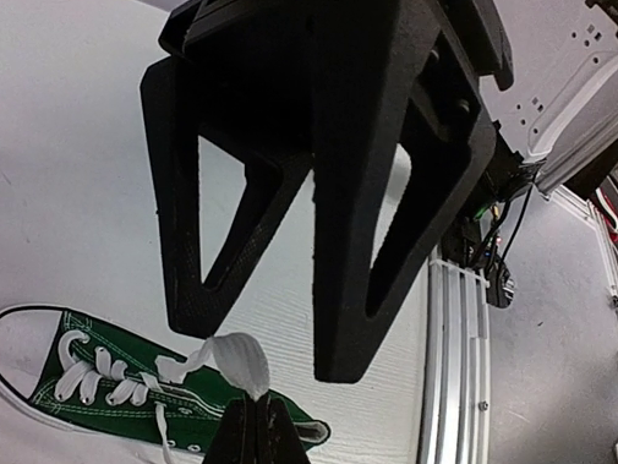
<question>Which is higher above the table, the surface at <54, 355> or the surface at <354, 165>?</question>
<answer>The one that's higher is the surface at <354, 165>.</answer>
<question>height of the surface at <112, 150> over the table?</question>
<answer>The surface at <112, 150> is 0 inches above the table.</answer>
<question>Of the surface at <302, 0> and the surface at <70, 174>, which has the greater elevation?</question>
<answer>Of the surface at <302, 0> and the surface at <70, 174>, the surface at <302, 0> is higher.</answer>
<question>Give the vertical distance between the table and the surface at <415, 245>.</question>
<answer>The surface at <415, 245> is 11 inches above the table.</answer>
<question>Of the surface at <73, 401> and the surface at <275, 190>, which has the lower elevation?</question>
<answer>The one that's lower is the surface at <73, 401>.</answer>
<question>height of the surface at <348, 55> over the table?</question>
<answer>The surface at <348, 55> is 12 inches above the table.</answer>
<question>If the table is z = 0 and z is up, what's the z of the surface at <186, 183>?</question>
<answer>The surface at <186, 183> is 10 inches above the table.</answer>
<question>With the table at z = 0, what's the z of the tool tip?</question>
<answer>The fingertips are 9 inches off the table.</answer>
